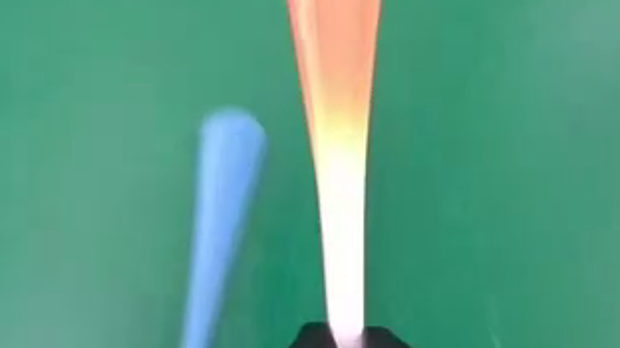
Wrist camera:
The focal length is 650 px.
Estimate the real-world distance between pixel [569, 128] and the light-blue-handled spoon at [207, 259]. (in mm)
My estimate is 121mm.
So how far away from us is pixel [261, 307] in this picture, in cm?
It's about 16.3cm away.
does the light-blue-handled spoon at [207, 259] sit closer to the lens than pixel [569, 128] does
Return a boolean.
true
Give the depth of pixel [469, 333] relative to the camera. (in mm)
Looks like 169mm.
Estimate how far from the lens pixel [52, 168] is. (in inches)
Its depth is about 6.8in.
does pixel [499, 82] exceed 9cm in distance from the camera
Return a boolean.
true
